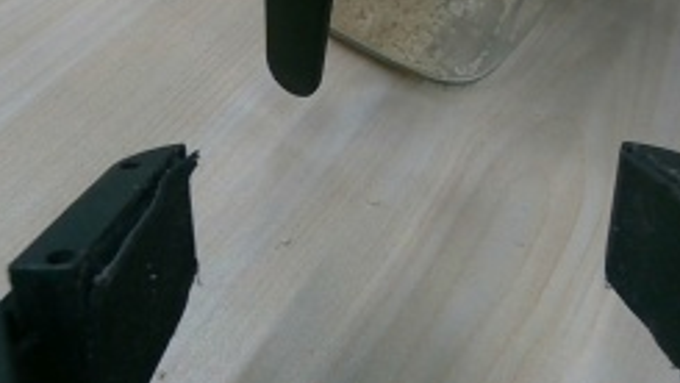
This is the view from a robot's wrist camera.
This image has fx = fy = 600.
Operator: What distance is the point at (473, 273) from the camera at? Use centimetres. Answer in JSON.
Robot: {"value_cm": 14.6}
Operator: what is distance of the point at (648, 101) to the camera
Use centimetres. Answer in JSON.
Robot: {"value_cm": 17.5}
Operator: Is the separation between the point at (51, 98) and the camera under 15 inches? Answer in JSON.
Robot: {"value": true}
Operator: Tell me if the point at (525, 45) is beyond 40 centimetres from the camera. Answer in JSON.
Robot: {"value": false}
